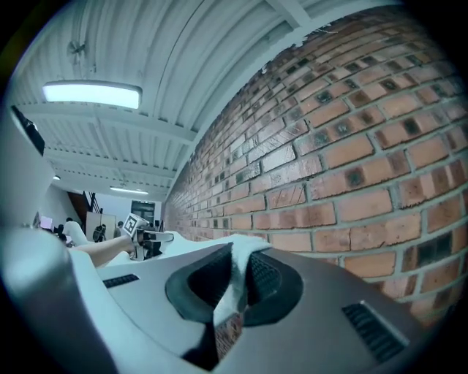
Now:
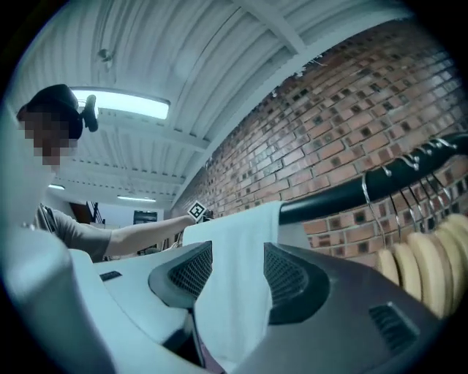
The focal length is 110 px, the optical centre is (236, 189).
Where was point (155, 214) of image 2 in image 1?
[153, 205]
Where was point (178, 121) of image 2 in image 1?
[161, 110]
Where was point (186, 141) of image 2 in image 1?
[172, 132]
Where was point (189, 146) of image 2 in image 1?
[175, 137]
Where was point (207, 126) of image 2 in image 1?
[194, 114]
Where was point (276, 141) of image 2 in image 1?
[257, 132]
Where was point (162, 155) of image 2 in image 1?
[150, 147]
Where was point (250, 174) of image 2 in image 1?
[222, 178]
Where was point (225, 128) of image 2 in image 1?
[210, 118]
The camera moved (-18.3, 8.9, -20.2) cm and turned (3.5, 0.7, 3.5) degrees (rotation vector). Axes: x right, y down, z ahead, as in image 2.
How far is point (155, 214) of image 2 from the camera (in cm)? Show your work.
Match in image 1: (153, 205)
Lens distortion: too large to triangulate
Estimated depth ≈ 445.9 cm
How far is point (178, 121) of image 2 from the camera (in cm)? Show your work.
Match in image 1: (161, 110)
Lens distortion: too large to triangulate
Estimated depth ≈ 128.6 cm
